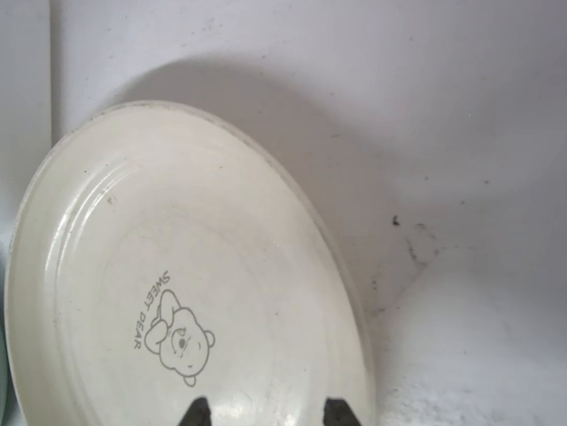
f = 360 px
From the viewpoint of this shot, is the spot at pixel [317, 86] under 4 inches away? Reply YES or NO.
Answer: NO
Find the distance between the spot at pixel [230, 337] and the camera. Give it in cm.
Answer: ~16.6 centimeters
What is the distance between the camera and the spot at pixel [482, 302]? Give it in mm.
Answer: ~127 millimeters
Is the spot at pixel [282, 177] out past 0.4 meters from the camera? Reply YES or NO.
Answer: NO
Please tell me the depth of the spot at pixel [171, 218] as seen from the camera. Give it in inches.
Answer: ~6.9 inches
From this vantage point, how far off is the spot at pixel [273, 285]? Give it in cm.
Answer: ~15.6 centimeters
